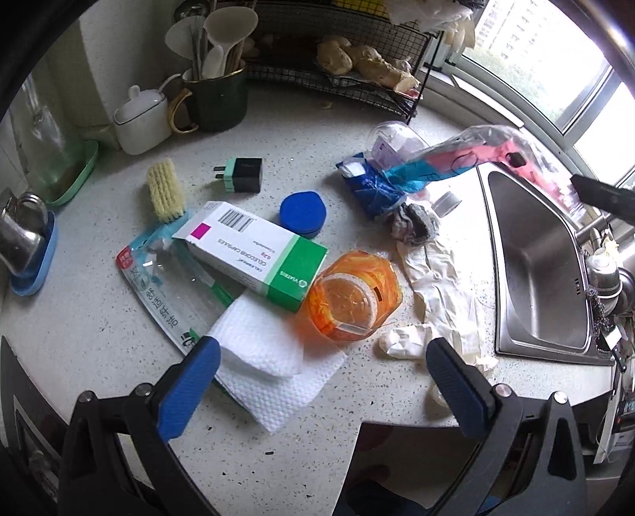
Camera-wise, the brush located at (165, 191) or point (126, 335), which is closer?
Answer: point (126, 335)
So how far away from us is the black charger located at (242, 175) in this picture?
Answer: approximately 8.2 inches
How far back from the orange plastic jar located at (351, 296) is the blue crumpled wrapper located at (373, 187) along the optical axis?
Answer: approximately 3.2 inches
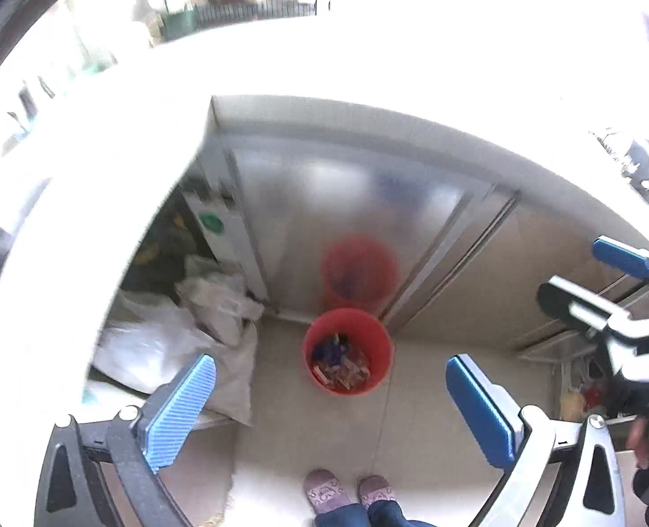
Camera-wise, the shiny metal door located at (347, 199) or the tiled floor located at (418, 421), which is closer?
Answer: the shiny metal door
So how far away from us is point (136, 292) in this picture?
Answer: approximately 16.6 inches
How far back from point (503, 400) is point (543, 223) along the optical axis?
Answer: approximately 7.2 inches
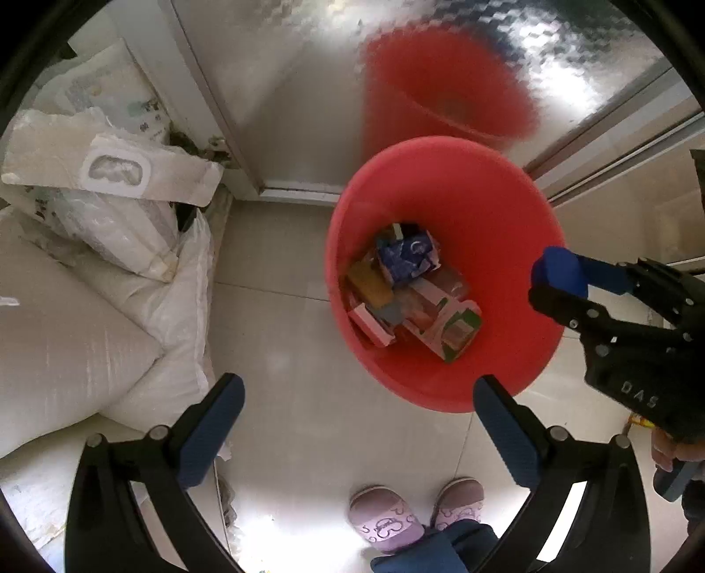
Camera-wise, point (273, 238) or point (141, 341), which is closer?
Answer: point (141, 341)
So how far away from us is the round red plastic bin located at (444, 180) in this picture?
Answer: approximately 8.6 inches
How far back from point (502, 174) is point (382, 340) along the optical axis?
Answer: approximately 3.8 inches
